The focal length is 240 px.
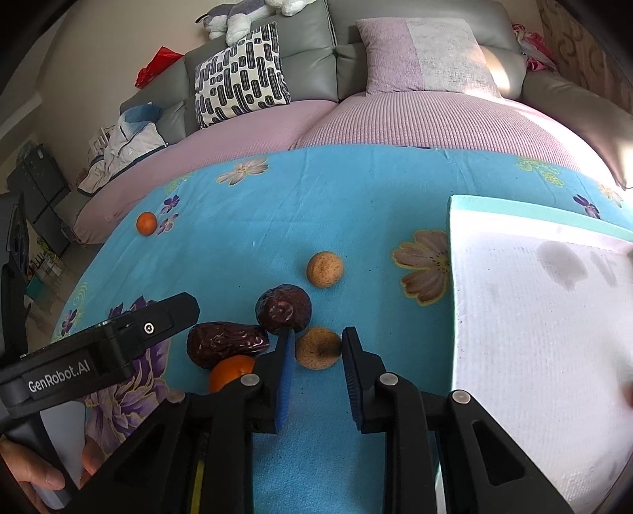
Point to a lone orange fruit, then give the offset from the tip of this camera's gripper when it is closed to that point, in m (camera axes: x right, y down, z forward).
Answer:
[146,224], offset (-0.256, -0.109, 0.167)

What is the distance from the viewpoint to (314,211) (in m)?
0.232

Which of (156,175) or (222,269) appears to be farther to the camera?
(156,175)

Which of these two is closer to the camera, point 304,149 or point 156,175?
point 304,149

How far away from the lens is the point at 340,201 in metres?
0.234

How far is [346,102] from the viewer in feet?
1.871

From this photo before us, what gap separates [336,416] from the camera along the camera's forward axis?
115mm

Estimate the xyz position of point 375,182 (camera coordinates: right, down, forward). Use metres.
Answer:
(0.064, -0.095, 0.240)

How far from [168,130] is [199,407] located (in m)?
1.399

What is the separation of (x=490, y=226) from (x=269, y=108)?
780mm

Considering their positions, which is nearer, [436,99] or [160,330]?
[160,330]

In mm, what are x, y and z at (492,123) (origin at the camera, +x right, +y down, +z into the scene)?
(323, -271, 289)

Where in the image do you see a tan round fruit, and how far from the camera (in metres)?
[317,348], 0.127 metres

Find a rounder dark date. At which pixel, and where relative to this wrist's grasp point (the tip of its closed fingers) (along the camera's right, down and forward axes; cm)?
(282, 308), offset (-1.9, -1.6, 0.2)

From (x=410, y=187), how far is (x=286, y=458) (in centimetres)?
24.9

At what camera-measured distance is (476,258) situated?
14.9 cm

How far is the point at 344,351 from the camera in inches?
4.39

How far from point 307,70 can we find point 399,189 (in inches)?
31.78

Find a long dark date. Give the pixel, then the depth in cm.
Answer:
(228, 343), 13.6 cm

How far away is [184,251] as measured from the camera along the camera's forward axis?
24.8cm

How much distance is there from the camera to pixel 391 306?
15.1cm
